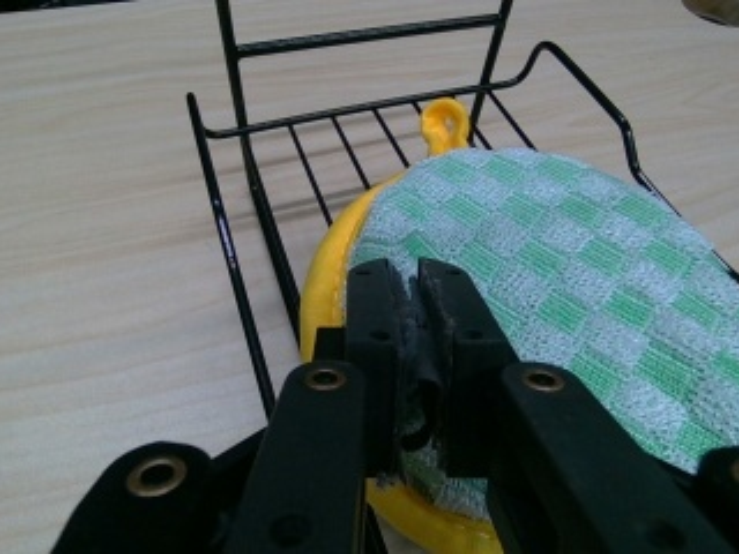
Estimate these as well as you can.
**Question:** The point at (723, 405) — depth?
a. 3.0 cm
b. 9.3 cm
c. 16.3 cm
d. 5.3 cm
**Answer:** b

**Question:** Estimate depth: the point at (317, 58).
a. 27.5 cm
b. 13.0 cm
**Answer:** a

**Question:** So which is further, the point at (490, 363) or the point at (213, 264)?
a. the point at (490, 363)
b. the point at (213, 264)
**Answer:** b

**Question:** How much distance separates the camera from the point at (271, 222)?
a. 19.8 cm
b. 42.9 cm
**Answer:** a

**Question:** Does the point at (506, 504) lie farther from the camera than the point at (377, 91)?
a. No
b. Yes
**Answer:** a

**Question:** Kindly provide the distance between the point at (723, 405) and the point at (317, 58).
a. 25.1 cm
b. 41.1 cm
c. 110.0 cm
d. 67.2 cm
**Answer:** a

